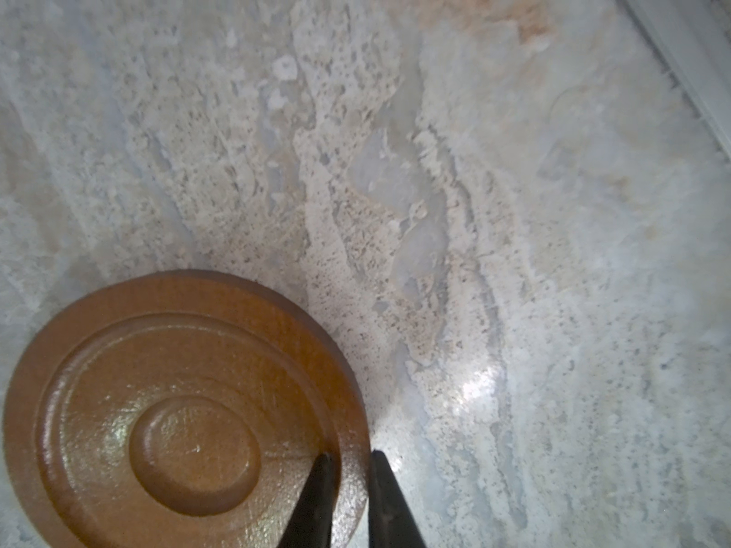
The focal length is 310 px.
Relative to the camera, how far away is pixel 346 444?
92mm

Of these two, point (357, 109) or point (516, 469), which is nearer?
point (357, 109)

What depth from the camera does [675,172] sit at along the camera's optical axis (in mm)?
96

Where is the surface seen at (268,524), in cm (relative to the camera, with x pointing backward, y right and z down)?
(-9.5, -3.2, 7.6)

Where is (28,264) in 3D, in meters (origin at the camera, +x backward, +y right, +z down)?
(-0.085, -0.100, -0.003)

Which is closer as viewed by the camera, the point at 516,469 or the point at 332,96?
the point at 332,96

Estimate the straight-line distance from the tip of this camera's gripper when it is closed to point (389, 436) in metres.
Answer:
0.017

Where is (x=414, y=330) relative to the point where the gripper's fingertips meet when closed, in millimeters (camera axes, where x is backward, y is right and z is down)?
(-4, 20, -38)

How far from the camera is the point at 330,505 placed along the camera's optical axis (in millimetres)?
72

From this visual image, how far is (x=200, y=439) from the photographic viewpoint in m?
0.091

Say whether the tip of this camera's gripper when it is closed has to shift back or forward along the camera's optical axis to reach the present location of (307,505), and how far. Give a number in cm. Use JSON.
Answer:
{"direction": "back", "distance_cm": 2.4}

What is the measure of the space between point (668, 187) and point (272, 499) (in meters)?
0.148

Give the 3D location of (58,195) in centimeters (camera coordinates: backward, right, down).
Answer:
(-8.3, -8.7, -2.1)

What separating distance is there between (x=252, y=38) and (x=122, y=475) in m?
0.127

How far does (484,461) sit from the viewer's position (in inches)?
4.19

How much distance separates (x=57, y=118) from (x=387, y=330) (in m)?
0.107

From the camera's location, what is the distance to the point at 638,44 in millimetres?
90

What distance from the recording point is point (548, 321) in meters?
0.100

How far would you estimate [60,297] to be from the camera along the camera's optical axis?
8.7 centimetres

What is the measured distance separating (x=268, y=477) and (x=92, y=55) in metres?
0.121

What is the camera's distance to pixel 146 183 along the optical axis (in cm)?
8.4

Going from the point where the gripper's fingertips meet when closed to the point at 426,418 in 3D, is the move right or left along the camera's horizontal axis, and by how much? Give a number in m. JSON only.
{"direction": "right", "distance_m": 0.025}

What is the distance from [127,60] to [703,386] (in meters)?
0.197

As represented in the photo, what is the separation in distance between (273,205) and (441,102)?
0.175 feet

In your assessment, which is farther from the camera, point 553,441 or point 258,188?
point 553,441
